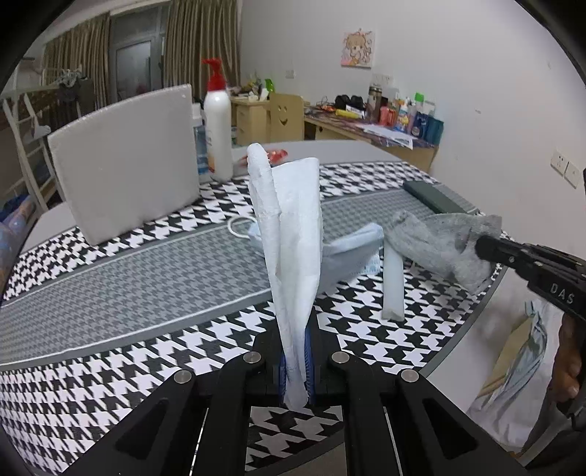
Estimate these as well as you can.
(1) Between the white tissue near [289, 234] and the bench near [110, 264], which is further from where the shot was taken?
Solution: The bench
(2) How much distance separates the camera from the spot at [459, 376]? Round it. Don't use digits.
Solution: Thirteen centimetres
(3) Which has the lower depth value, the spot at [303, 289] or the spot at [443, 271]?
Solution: The spot at [303, 289]
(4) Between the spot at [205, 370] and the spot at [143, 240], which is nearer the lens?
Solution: The spot at [205, 370]
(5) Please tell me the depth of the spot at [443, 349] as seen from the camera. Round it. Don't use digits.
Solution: Fifteen centimetres
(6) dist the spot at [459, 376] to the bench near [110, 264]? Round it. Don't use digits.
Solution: Thirty-six centimetres
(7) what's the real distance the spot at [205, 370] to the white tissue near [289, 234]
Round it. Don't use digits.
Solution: Eleven centimetres
